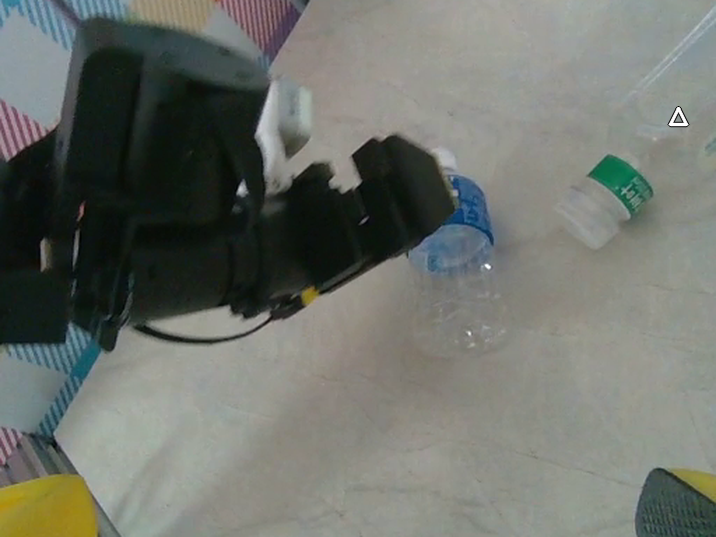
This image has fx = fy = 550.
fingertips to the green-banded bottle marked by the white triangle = 32 centimetres
